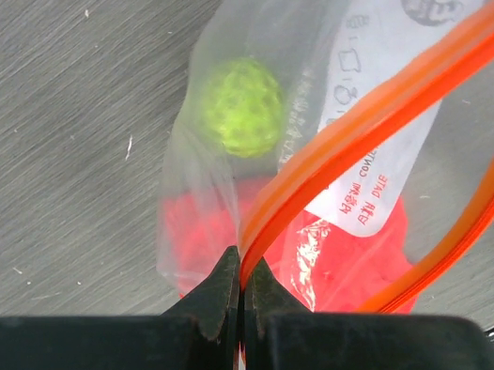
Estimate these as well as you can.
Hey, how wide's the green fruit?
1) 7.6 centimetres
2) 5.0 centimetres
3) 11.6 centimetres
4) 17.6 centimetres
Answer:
1) 7.6 centimetres
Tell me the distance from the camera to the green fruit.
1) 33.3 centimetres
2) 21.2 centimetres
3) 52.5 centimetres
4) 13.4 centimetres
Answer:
1) 33.3 centimetres
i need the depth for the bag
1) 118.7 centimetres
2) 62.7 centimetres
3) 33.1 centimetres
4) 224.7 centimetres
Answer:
3) 33.1 centimetres
